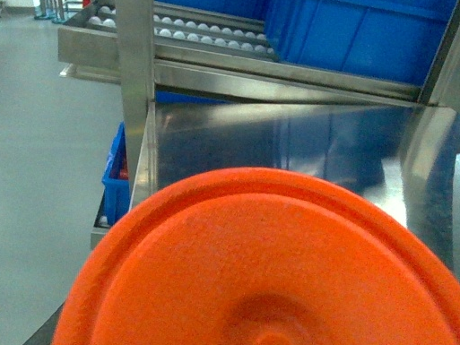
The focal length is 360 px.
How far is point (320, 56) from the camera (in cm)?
79.0
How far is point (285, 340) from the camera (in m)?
0.077
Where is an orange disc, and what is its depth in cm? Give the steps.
Location: (270, 272)
Edge pixels: (84, 264), (443, 264)
Span in the image = 443 - 84 = 359 px
True span ≈ 7.7 cm
Depth = focal length · true span / span in the image = 360 · 7.7 / 359 = 7.7 cm
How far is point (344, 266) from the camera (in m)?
0.078
